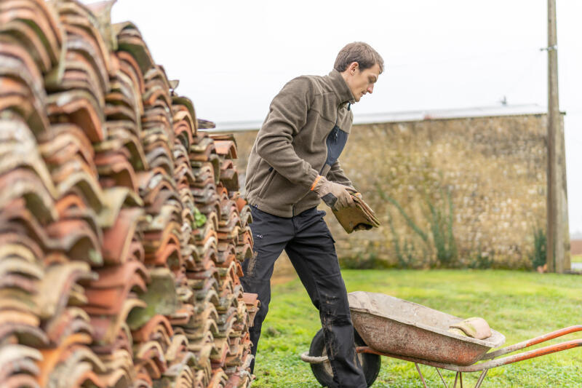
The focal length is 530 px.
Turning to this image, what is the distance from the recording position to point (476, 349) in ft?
11.3

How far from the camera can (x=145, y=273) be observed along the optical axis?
1.33 m

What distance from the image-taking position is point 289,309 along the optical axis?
7984mm

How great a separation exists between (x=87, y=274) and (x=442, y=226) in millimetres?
12729

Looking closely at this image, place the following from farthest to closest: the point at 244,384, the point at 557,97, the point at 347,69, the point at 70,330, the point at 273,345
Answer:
the point at 557,97, the point at 273,345, the point at 347,69, the point at 244,384, the point at 70,330

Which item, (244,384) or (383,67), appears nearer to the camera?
(244,384)

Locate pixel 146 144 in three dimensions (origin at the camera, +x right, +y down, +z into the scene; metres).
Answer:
(-0.41, -0.14, 1.50)

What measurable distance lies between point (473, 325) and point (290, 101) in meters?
2.04

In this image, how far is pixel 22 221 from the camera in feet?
2.97

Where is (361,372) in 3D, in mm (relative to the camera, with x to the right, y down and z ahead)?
(479, 1216, 3588)

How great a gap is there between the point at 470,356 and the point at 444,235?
9.92 metres

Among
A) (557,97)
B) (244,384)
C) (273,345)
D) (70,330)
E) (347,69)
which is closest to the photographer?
(70,330)

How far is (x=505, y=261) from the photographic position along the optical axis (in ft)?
41.7

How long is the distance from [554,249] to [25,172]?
1314 centimetres

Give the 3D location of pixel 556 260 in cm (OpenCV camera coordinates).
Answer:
(617, 155, 1220)

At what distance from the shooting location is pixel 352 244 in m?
13.5

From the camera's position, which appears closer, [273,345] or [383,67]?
[383,67]

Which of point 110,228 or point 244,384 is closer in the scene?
point 110,228

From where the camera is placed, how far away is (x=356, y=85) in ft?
11.6

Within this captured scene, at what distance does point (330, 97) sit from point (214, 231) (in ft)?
5.33

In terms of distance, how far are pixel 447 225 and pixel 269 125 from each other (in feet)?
34.9

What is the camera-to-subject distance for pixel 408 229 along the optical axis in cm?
1328

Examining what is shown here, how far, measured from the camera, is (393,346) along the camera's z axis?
3.70 m
